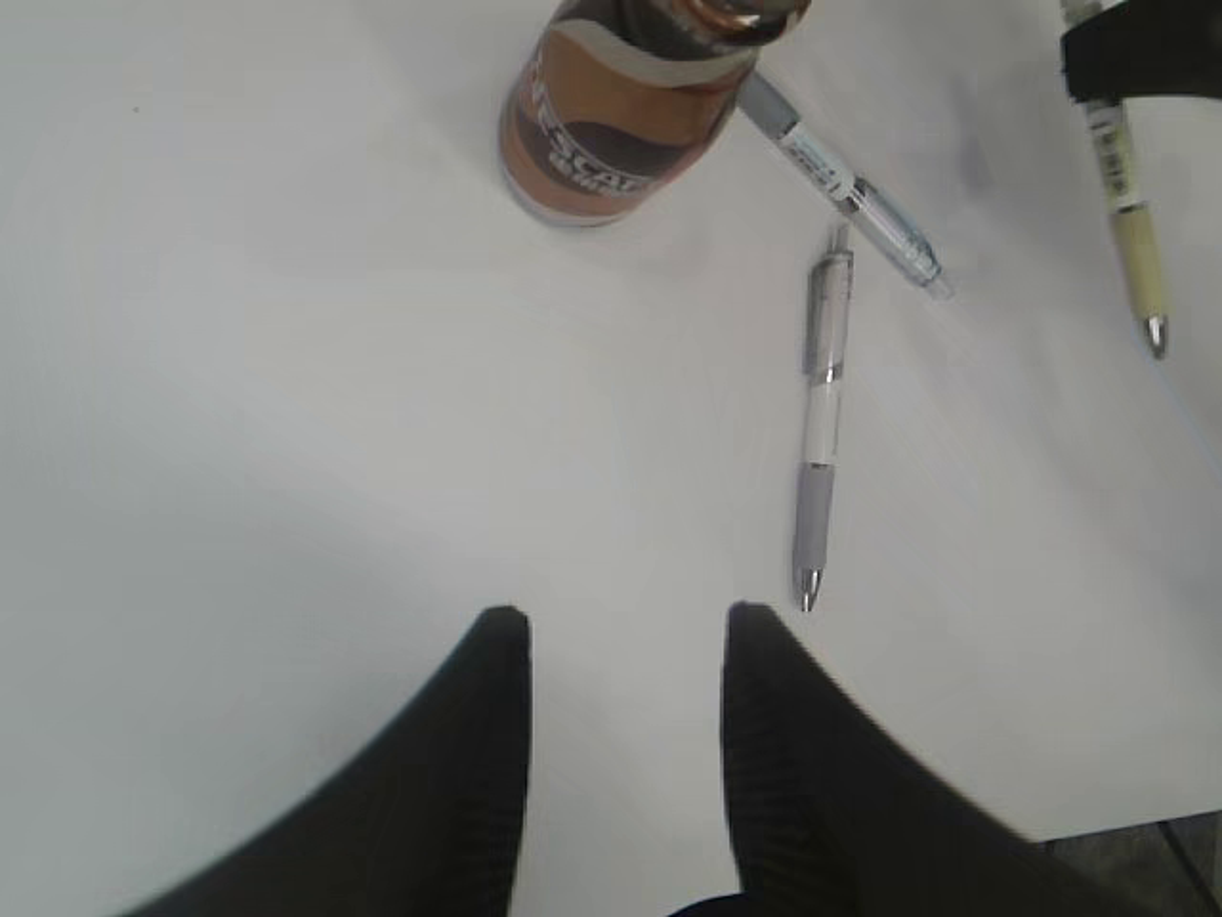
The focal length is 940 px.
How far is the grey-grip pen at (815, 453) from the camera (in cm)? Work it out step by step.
Real size ≈ 15.0 cm
Opposite edges: (801, 606), (836, 227)
Size in pixels = √((836 - 801)² + (606 - 227)²) = 381 px
Depth = focal length × real size / size in pixels = 940 × 15.0 / 381 = 37.0 cm
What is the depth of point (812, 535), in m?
0.363
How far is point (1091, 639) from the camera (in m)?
0.406
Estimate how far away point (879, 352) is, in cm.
37.8
